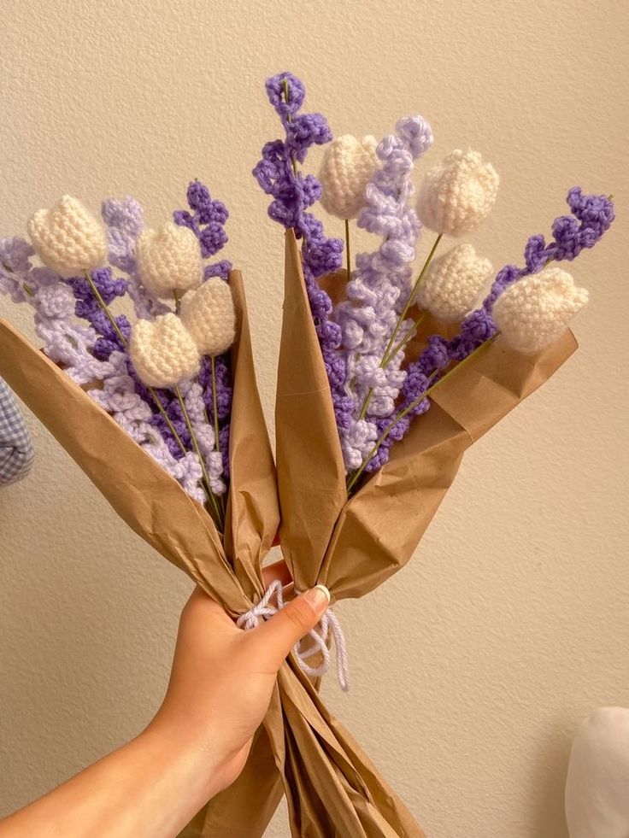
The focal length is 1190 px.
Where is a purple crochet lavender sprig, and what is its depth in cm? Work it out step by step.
Pixel: (304, 221)
Endpoints: (279, 75), (343, 426)
Size in pixels = √((343 − 279)² + (426 − 75)²) = 357 px
True size ≈ 20.3 cm
Depth = focal length × true size ÷ size in pixels = 1190 × 20.3 ÷ 357 = 67.7 cm
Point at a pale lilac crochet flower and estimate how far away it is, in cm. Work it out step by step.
Pixel: (380, 288)
Endpoints: (355, 467), (406, 119)
Size in pixels = √((406 − 355)² + (467 − 119)²) = 352 px
True size ≈ 21.0 cm
Depth = focal length × true size ÷ size in pixels = 1190 × 21.0 ÷ 352 = 71.0 cm
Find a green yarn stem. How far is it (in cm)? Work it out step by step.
Pixel: (399, 325)
Endpoints: (360, 419), (442, 233)
Size in pixels = √((442 − 360)² + (419 − 233)²) = 203 px
True size ≈ 12.5 cm
Depth = focal length × true size ÷ size in pixels = 1190 × 12.5 ÷ 203 = 73.3 cm
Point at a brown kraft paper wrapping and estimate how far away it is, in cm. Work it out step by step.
Pixel: (408, 471)
Endpoints: (285, 558), (565, 332)
Size in pixels = √((565 − 285)² + (558 − 332)²) = 360 px
True size ≈ 22.2 cm
Depth = focal length × true size ÷ size in pixels = 1190 × 22.2 ÷ 360 = 73.4 cm
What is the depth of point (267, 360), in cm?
98.4
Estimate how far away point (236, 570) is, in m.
0.747
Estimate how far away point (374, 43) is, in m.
0.971
